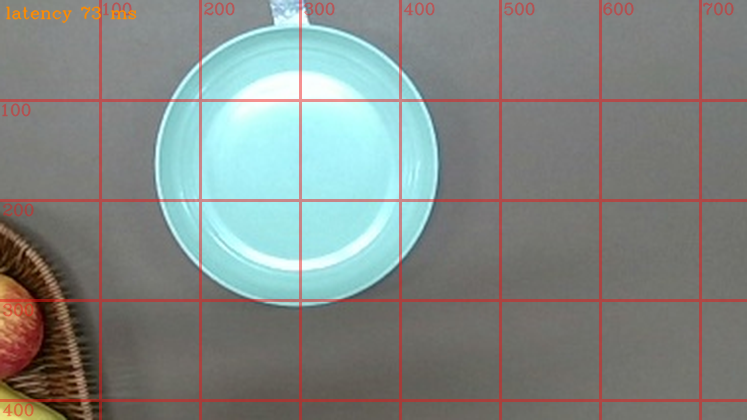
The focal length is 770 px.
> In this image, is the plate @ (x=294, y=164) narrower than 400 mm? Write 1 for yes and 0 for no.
1
